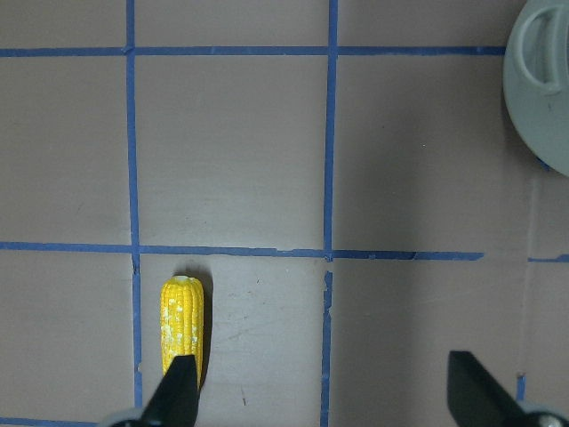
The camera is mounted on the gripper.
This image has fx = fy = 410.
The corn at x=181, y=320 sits 47.0 centimetres from the camera.
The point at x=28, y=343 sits 53.4 centimetres from the camera.
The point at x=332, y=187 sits 49.4 centimetres from the camera.
